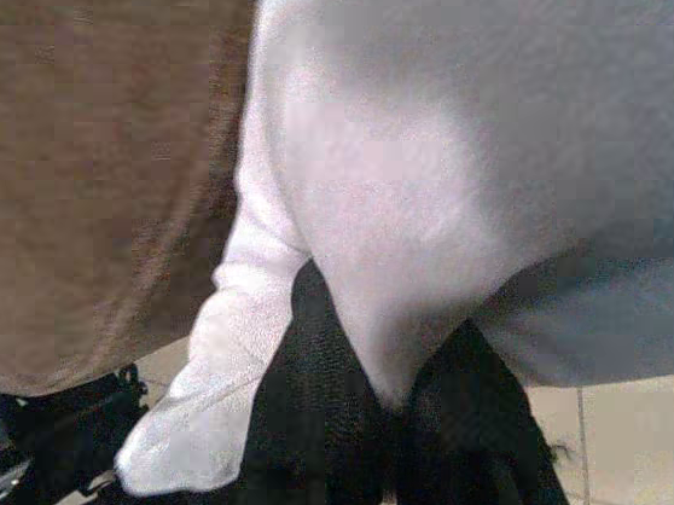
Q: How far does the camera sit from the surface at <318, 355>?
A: Approximately 2.5in.
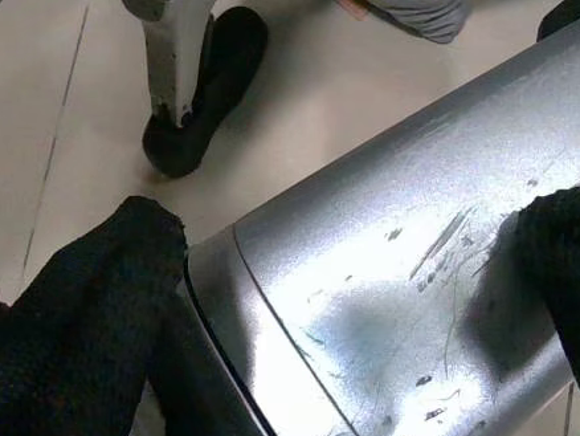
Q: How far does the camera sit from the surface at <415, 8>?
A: Approximately 19.2in.
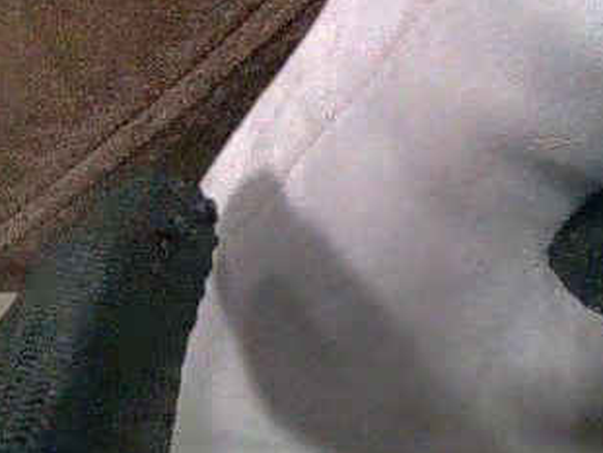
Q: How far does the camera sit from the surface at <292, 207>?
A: Approximately 4.7in.
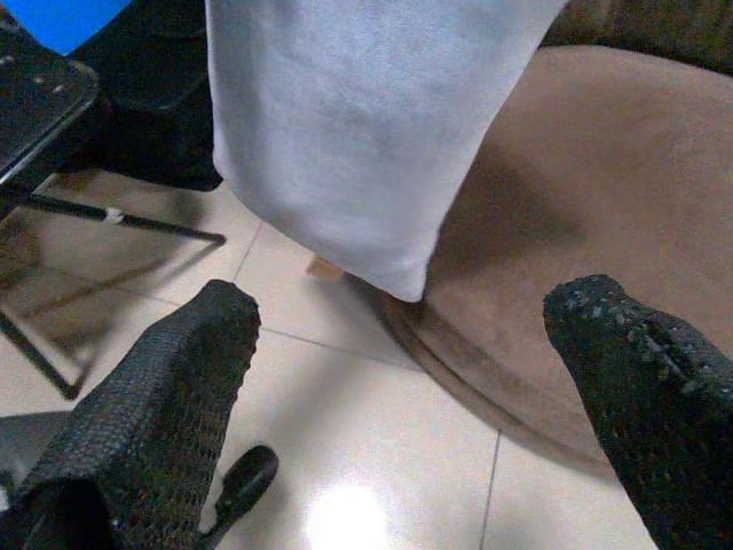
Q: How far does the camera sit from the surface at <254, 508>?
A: Approximately 29.0in.
